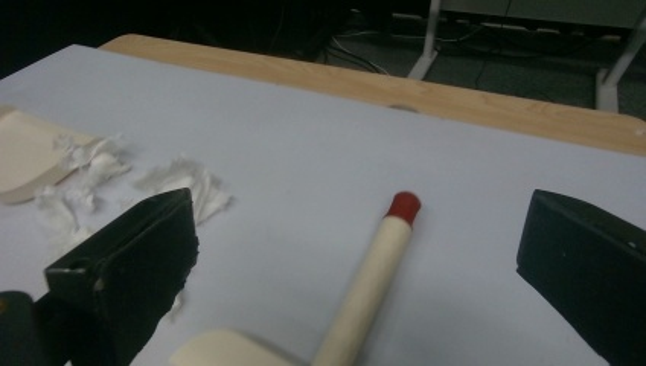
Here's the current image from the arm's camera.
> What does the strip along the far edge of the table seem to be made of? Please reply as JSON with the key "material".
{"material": "wood"}
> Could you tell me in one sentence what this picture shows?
Two dark gripper fingers reach over a white-topped table that holds a pale stick with a coloured tip, some crumpled white scraps and other pale pieces.
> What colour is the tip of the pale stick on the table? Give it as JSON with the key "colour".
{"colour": "red"}
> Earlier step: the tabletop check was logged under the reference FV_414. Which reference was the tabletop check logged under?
FV_414
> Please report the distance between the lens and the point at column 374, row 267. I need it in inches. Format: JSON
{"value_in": 8.6}
